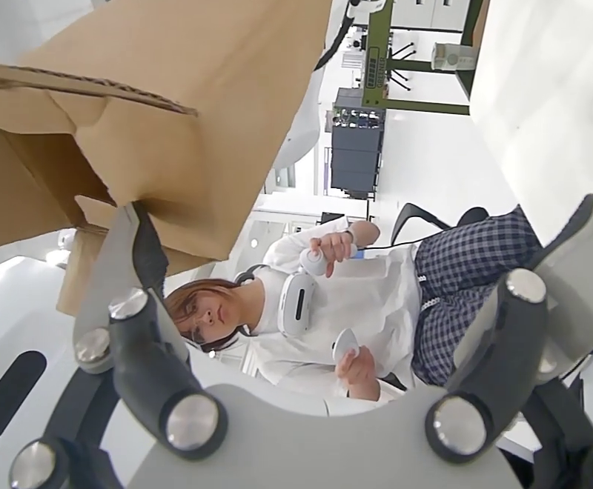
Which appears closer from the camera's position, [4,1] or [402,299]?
[402,299]

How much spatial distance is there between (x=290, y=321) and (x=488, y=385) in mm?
859

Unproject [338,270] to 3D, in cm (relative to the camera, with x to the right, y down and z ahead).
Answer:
(10.6, 6.7, 96.3)

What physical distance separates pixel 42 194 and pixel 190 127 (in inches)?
3.52

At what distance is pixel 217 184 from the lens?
4.69 inches

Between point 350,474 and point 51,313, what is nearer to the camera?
point 350,474

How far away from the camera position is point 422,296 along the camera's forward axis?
0.902m

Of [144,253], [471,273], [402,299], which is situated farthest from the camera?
[402,299]

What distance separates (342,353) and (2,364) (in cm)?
65.4

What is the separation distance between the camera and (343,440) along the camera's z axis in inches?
2.43

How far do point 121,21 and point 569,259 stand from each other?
157mm

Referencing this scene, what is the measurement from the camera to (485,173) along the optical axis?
74.19 inches

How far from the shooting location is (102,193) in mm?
160

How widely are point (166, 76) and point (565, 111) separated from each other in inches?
13.25

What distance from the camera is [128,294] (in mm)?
89

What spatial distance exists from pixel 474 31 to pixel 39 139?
3.839 ft

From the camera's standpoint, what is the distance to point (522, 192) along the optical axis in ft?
1.210

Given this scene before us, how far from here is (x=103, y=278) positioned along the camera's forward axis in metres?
0.099

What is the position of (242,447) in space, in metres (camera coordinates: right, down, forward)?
(-0.009, 0.032, 0.063)

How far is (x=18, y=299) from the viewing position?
0.343m

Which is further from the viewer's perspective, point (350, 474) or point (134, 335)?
point (134, 335)

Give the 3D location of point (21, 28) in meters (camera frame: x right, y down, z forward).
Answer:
(-2.746, -2.091, 3.340)

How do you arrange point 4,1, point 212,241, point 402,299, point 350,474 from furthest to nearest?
point 4,1
point 402,299
point 212,241
point 350,474
